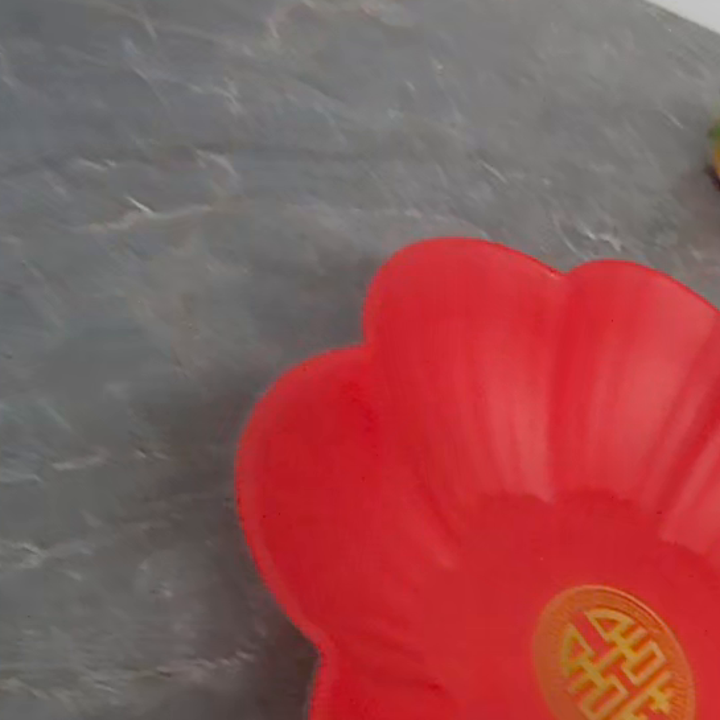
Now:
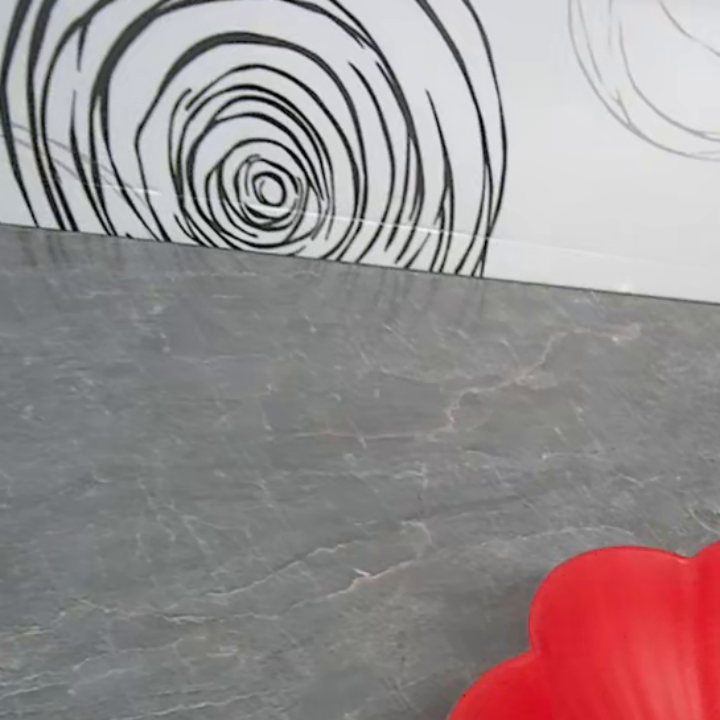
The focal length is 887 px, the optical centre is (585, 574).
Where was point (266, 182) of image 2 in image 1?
out of view
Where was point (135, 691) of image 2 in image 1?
out of view
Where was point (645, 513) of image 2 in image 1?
[505, 215]
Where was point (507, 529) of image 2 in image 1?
[339, 195]
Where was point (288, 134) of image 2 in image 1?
out of view
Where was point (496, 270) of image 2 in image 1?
out of view
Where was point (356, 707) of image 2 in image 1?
[125, 378]
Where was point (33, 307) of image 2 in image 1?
out of view
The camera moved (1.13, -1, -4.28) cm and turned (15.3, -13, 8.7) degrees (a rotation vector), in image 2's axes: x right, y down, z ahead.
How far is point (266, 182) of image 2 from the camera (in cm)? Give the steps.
In image 1: out of view, so can't triangulate
Depth by eye ≈ 56.4 cm
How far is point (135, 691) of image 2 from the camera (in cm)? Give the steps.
In image 1: out of view, so can't triangulate
Depth by eye ≈ 30.6 cm
